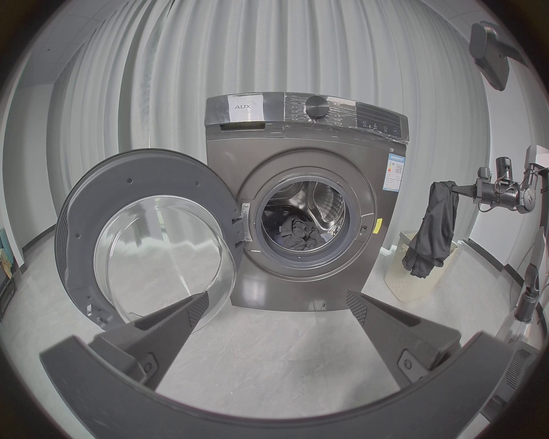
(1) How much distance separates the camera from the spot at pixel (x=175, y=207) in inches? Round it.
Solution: 10
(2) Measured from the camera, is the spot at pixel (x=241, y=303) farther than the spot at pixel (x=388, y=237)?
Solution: No
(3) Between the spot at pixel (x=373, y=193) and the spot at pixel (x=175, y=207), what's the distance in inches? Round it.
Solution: 20
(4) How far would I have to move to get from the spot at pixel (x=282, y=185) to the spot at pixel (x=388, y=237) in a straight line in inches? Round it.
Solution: 46
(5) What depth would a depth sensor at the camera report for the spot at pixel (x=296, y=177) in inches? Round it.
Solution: 15
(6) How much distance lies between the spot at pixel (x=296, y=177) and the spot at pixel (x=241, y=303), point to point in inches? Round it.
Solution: 24
